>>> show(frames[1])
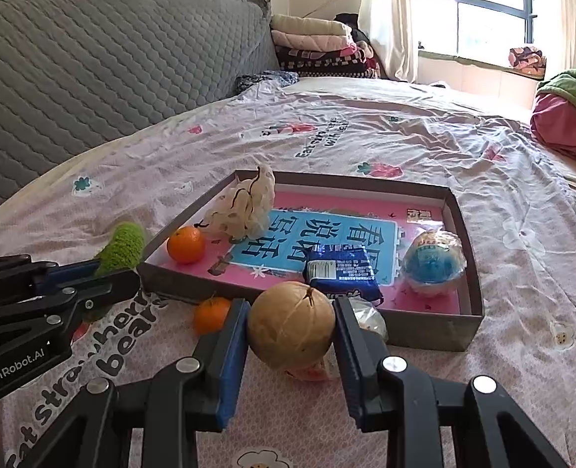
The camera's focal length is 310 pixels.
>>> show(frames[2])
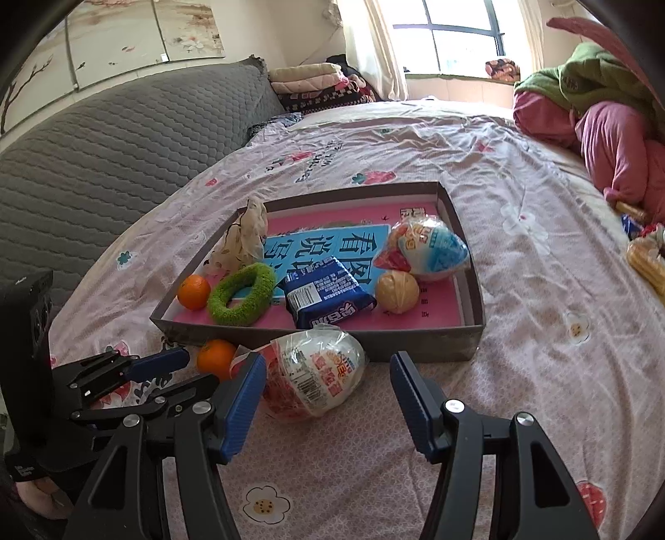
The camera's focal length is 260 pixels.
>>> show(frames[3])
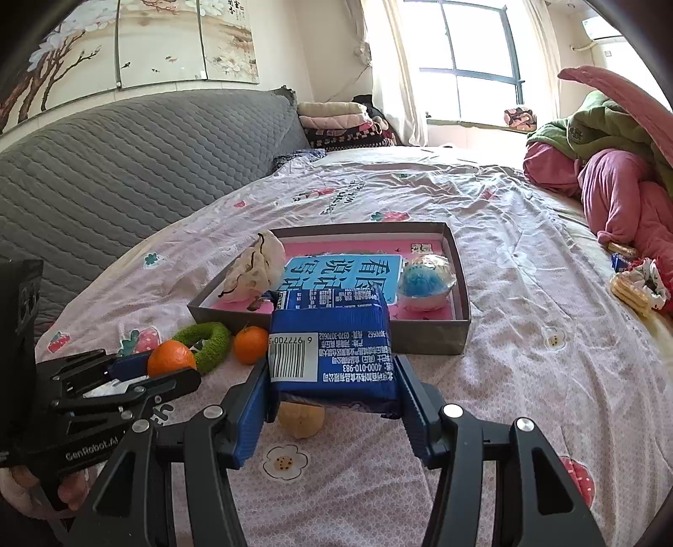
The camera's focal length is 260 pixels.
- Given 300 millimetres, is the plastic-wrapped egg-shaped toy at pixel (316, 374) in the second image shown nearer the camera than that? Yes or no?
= yes
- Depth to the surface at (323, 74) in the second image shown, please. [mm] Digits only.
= 1311
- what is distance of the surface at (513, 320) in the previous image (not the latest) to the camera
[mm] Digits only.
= 159
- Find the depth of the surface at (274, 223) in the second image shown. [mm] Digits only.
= 359
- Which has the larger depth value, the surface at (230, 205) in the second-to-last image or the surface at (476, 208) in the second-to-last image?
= surface at (230, 205) in the second-to-last image
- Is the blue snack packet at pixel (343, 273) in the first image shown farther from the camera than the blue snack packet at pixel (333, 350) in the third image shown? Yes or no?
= yes
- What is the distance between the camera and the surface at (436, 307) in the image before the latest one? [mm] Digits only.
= 183
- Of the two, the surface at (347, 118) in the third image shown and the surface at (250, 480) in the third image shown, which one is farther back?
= surface at (347, 118) in the third image shown
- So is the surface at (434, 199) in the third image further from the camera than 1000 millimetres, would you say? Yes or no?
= no
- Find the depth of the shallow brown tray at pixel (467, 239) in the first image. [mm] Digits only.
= 255
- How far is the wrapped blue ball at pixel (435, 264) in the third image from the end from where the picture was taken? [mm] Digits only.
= 209
